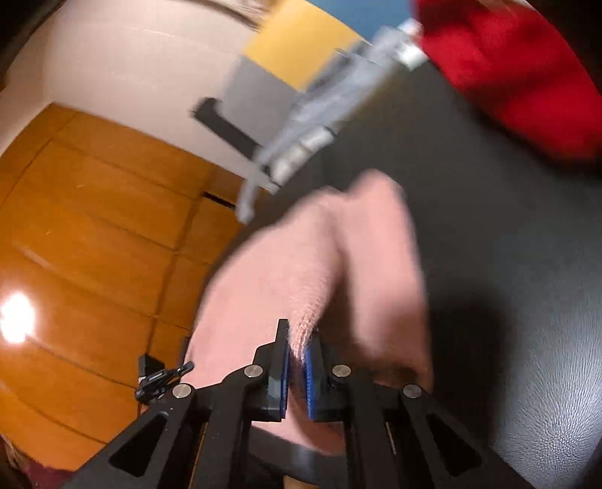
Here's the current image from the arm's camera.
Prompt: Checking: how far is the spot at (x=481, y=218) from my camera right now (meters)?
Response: 0.120 m.

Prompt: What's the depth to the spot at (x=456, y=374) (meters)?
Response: 0.102 m.

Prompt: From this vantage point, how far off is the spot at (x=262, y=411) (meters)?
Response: 0.062 m.

